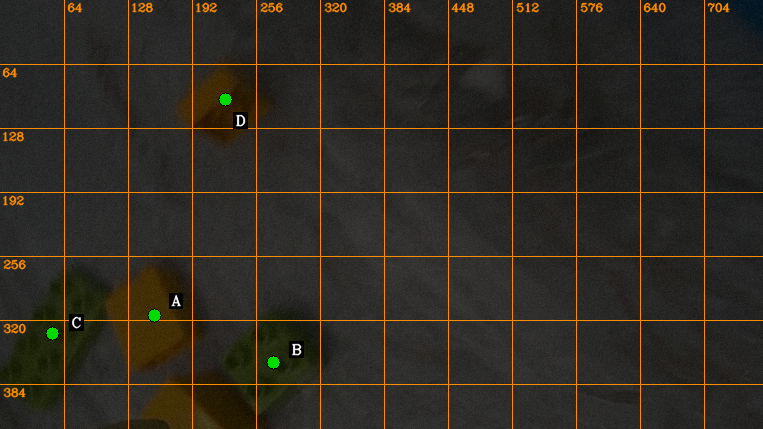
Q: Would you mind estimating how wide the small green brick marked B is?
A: 38 millimeters
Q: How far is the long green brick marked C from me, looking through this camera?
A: 296 millimeters
